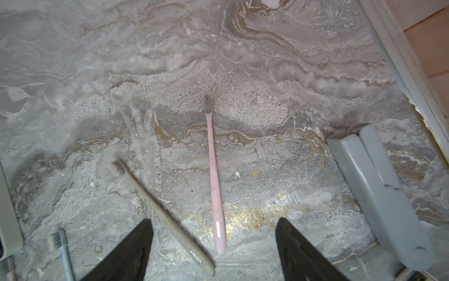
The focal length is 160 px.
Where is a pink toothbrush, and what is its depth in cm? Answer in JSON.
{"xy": [215, 196], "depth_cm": 19.6}
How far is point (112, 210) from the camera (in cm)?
21.7
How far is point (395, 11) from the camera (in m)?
0.179
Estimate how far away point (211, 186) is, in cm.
19.8
